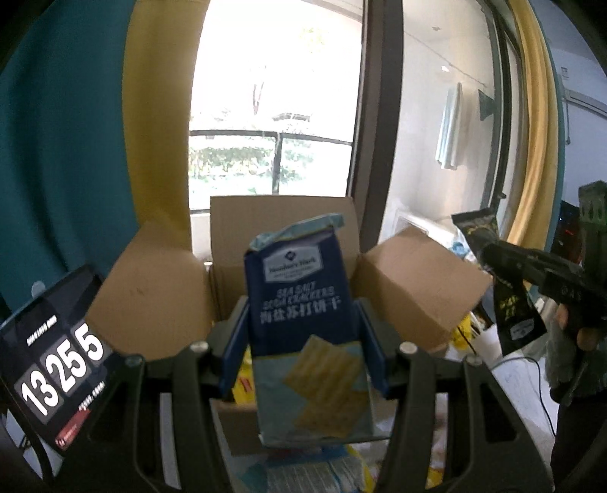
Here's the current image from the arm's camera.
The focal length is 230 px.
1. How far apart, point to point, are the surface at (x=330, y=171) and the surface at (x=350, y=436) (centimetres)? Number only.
208.6
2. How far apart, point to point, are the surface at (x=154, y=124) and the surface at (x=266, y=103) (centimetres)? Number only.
157.6
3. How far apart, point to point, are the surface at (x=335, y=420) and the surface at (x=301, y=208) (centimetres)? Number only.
35.3
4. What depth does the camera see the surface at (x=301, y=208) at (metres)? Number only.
0.399
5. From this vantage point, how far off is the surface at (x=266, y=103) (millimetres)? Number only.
1469
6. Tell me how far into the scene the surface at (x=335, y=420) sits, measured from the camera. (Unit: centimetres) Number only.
7.3
